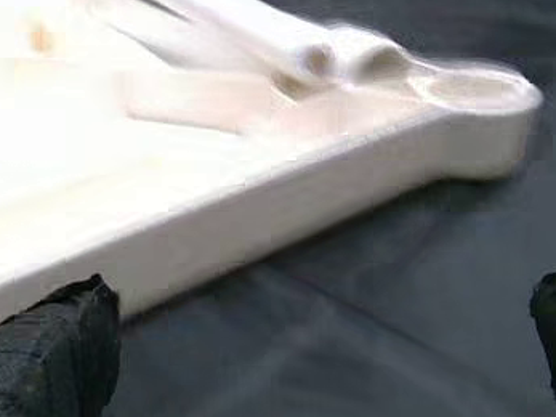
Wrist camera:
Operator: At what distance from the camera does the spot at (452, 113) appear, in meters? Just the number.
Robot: 0.292
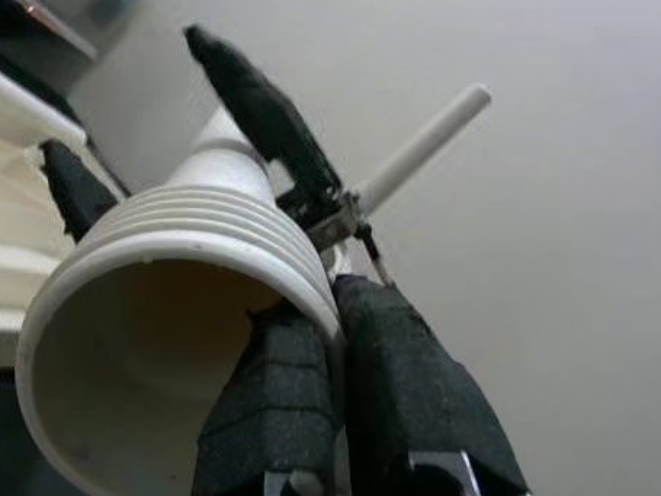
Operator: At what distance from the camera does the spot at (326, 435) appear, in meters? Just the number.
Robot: 0.065
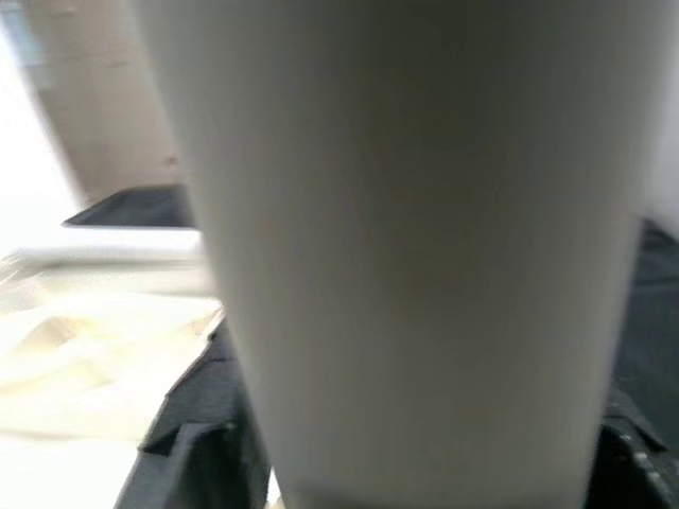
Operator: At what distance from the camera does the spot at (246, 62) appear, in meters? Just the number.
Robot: 0.039
